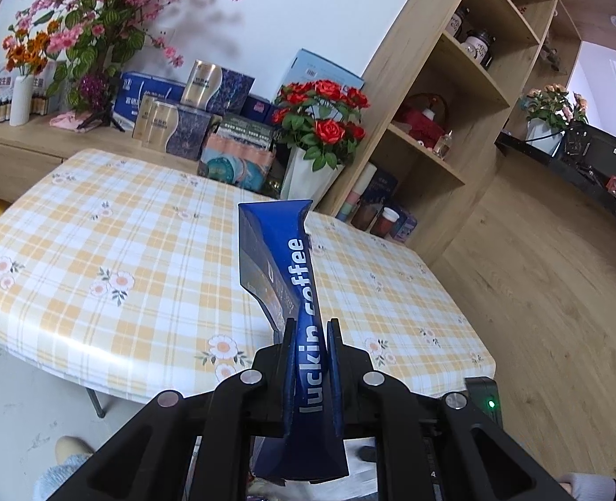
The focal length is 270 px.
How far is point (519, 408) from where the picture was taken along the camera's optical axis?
54.5 cm

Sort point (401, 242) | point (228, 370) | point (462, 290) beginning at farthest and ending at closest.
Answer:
point (401, 242), point (462, 290), point (228, 370)

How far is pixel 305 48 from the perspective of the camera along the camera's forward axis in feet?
2.734

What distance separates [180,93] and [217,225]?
60.9cm

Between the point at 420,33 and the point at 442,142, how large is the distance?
41.8 cm

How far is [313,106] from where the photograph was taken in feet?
2.183

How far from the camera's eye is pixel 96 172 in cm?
47.0

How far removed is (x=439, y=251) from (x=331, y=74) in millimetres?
821

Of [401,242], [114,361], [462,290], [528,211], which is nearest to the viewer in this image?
[114,361]

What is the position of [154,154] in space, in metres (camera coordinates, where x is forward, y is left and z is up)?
(0.745, 0.498, 0.314)

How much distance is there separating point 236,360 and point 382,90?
859mm

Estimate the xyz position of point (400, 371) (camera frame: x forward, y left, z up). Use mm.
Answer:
(431, -164, -216)

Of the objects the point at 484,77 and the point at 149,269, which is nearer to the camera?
the point at 149,269

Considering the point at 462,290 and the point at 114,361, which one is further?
the point at 462,290

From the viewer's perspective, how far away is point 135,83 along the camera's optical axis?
0.696m

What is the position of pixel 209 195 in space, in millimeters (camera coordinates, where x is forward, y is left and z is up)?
(630, 243, 136)

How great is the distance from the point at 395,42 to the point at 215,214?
88.2 cm

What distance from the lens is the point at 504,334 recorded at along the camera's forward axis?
0.702m

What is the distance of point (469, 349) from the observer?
608mm

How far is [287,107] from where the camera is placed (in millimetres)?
754

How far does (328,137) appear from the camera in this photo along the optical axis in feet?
2.157

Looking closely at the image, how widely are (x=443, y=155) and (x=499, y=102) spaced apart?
13.81 inches

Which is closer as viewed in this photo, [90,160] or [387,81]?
[90,160]
